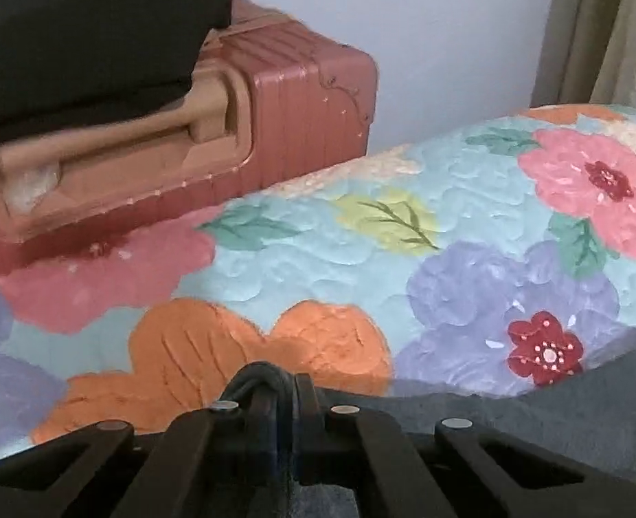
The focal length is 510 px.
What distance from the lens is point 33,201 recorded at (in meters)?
0.269

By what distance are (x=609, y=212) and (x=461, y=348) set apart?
7.38 inches

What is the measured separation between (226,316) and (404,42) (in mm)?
644

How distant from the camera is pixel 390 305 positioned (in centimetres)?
25.4

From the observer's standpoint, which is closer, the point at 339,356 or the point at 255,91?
the point at 339,356

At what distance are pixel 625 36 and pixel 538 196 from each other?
0.610m

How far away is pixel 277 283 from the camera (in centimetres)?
25.6

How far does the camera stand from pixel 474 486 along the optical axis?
0.230 feet

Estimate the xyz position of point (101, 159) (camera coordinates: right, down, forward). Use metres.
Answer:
(-0.134, -0.063, 0.296)

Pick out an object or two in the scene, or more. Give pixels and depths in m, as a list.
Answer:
- pink hard suitcase (128, 179): 0.308 m
- quilt (430, 262): 0.279 m

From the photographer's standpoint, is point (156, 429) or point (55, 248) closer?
point (156, 429)

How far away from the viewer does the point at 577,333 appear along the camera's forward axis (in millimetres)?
249

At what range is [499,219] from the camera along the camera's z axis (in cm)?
31.2

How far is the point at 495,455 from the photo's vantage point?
8.0 cm

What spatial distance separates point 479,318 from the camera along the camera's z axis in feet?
0.832

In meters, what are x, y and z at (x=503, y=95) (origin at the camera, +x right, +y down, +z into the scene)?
(0.379, -0.330, 0.954)

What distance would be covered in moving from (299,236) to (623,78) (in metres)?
0.738

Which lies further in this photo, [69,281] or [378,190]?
[378,190]
